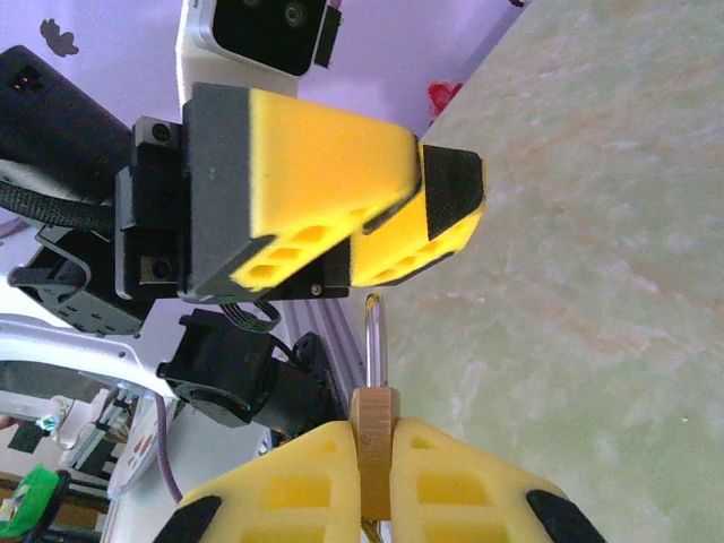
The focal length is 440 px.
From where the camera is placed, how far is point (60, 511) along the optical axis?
1969 millimetres

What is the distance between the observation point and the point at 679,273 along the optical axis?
0.800 feet

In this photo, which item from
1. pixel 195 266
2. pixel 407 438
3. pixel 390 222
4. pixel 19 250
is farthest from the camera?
pixel 19 250

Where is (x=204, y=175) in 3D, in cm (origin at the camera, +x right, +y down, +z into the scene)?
(-3.9, -2.4, 10.8)

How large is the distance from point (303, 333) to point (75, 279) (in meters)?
0.350

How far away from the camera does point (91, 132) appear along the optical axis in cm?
18.4

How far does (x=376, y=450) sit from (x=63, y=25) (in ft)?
2.153

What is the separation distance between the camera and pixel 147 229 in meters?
0.136

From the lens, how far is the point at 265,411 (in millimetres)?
393

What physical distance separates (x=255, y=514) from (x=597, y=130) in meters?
0.379

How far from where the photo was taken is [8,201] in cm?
17.7

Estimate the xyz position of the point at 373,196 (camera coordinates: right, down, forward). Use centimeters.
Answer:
(0.2, -1.6, 9.4)

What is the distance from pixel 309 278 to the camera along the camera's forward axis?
170 mm

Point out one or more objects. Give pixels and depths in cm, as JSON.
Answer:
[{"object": "key", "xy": [373, 341], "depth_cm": 10.3}]

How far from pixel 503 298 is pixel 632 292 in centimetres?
9.3

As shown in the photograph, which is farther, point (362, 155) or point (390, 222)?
point (390, 222)

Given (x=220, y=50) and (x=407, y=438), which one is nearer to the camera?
(x=407, y=438)

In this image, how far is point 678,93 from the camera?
1.004 ft
